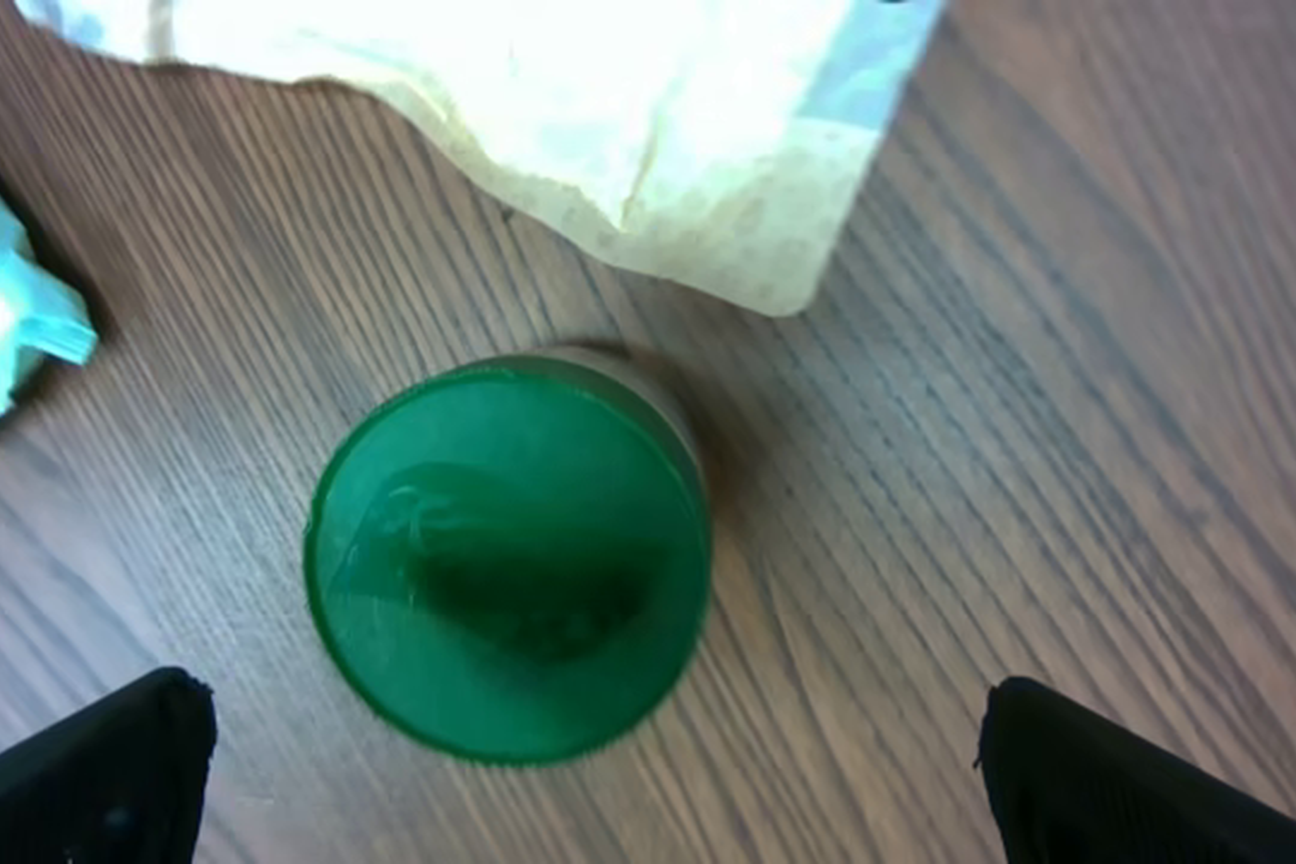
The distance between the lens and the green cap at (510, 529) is 124 mm.
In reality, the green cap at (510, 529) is 65 mm wide.
